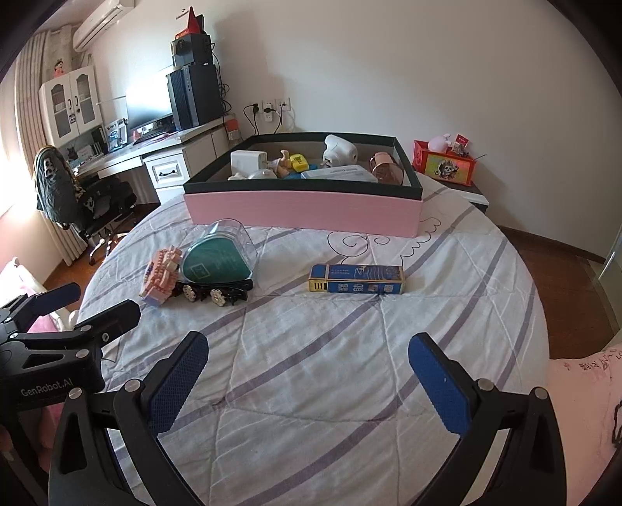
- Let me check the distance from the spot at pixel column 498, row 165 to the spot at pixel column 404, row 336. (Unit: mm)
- 1624 mm
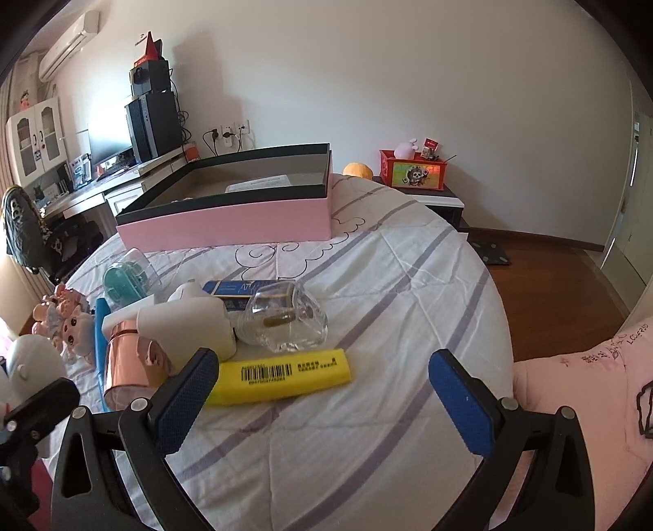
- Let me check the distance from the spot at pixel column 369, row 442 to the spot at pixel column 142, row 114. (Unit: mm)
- 1464 mm
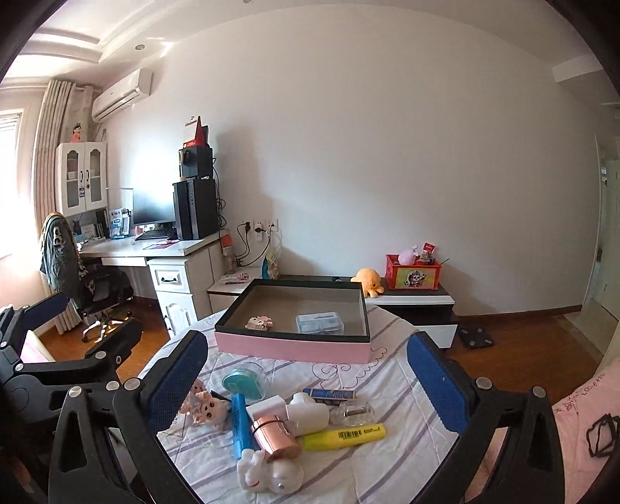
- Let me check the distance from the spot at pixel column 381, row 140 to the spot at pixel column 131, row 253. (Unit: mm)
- 1740 mm
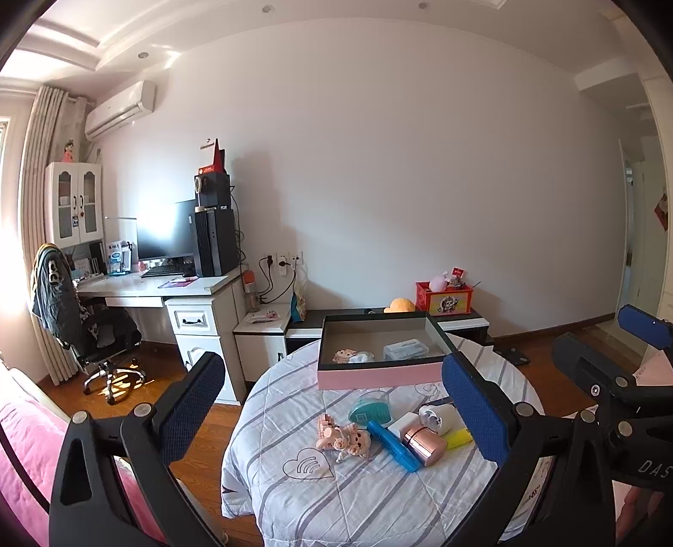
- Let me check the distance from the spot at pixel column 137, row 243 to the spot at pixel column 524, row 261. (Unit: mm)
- 2853 mm
